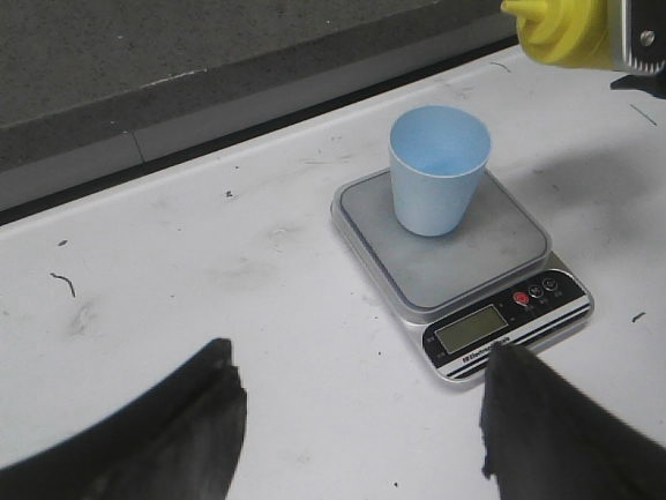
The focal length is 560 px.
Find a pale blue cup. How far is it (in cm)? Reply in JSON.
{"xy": [440, 143], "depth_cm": 43.9}
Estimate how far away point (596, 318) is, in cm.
46.0
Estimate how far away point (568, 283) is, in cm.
45.4
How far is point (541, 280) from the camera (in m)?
0.455
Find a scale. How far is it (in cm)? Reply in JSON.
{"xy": [480, 285], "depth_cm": 43.5}
